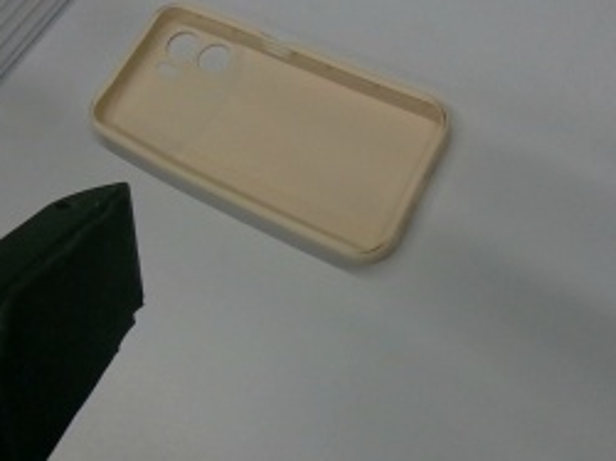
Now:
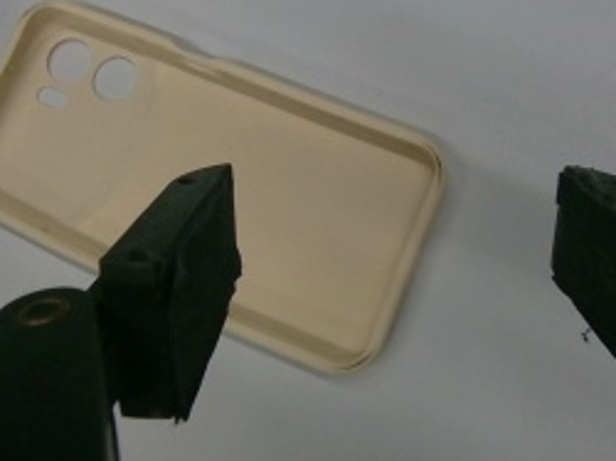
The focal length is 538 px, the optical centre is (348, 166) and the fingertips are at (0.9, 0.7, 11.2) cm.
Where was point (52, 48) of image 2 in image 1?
[172, 37]
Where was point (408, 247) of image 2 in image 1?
[414, 179]
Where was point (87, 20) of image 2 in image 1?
[201, 17]
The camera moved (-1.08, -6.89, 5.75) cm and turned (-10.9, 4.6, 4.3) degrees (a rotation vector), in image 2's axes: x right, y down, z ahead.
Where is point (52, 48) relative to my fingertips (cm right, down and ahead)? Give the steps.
Same point in image 1: (172, 37)
Lens distortion: small
Corrected for the turn = (172, 37) rotated by (10.9, -4.6, -4.3) degrees = (95, -67)
Disparity in y = -67 - 48 = -115 px
Pixels from centre = -67 - 166 = -233 px
Depth = (focal length · move down - pixels from centre · move ahead) / disparity = (538 · (-6.89) - (-233) · 5.75) / (-115) = (-3706.82 - (-1339.75)) / (-115) = -2367.07 / (-115) = 20.6 cm
Right of the camera = (x - centre x) · depth / focal length = (52 - 348) · 20.6 / 538 = -11.3 cm
Down from the camera = (y - centre y) · depth / focal length = (48 - 166) · 20.6 / 538 = -4.5 cm
Offset = (right, down, depth) - fingertips = (-11.3, -4.5, 20.6) - (0.9, 0.7, 11.2) = (-12.2, -5.2, 9.4) cm
Would closing now pinch that exact spot? no
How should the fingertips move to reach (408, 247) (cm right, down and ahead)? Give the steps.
Same point in image 1: (414, 179)
Lens distortion: small
Corrected for the turn = (414, 179) rotated by (10.9, -4.6, -4.3) degrees = (368, 73)
Disparity in y = 73 - 247 = -174 px
Pixels from centre = 73 - 166 = -93 px
Depth = (focal length · move down - pixels from centre · move ahead) / disparity = (538 · (-6.89) - (-93) · 5.75) / (-174) = (-3706.82 - (-534.75)) / (-174) = -3172.07 / (-174) = 18.2 cm
Right of the camera = (x - centre x) · depth / focal length = (408 - 348) · 18.2 / 538 = 2.0 cm
Down from the camera = (y - centre y) · depth / focal length = (247 - 166) · 18.2 / 538 = 2.7 cm
Offset = (right, down, depth) - fingertips = (2.0, 2.7, 18.2) - (0.9, 0.7, 11.2) = (1.1, 2.0, 7.0) cm
Would closing now pinch that exact spot? no
